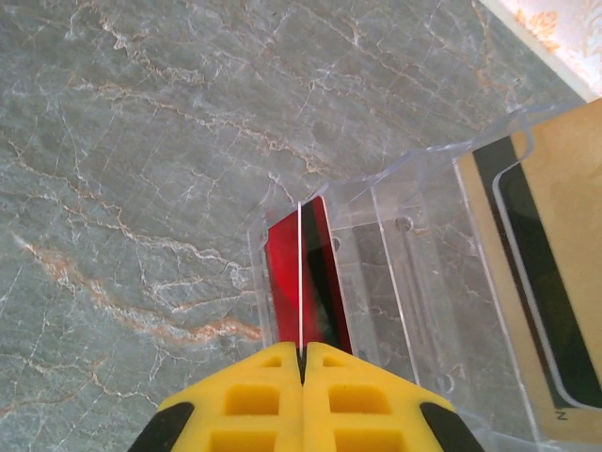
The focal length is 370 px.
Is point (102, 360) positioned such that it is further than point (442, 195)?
No

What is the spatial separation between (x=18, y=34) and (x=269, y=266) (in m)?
0.181

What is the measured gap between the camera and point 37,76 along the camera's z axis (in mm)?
188

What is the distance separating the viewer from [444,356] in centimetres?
18.0

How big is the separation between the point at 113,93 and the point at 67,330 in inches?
4.70

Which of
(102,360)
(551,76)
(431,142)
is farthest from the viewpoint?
(551,76)

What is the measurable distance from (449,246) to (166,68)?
0.182 m

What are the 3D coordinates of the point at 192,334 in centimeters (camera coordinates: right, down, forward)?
(-5.1, 5.1, 16.7)

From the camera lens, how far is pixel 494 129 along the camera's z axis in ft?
0.752

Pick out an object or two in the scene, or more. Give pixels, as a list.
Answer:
- clear tray (414, 245)
- red card (315, 282)

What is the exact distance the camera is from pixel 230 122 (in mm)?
199

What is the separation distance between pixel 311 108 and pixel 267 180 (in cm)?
5.2

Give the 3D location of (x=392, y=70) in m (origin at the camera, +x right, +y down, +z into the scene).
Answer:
(0.055, -0.095, 0.228)

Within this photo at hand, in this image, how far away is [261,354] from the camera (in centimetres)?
8.3

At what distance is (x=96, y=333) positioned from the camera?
16.0 centimetres

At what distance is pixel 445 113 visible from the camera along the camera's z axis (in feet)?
0.741

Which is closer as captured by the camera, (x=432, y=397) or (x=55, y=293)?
(x=432, y=397)

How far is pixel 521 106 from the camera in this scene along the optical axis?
0.782ft
